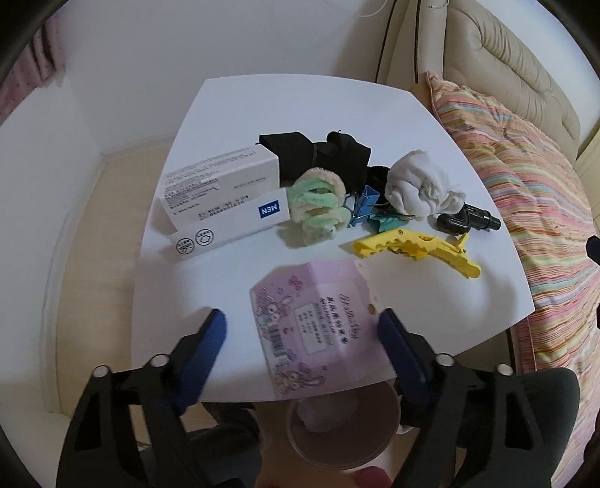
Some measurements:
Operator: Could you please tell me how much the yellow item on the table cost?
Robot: Sorry, I can't tell its price from a photo.
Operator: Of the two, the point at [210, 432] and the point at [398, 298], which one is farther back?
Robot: the point at [210, 432]
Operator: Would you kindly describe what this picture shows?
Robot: A gripper's two jaws reach over a white table holding white boxes, bundled fabric, a yellow object and a pink printed package, with colourful striped fabric to the right and a round bin below.
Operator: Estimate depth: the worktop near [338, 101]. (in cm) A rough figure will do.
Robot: 24cm
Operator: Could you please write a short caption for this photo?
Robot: Assorted small items rest on a white table beside a striped cushion.
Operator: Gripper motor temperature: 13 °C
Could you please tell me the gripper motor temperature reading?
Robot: It reads 13 °C.
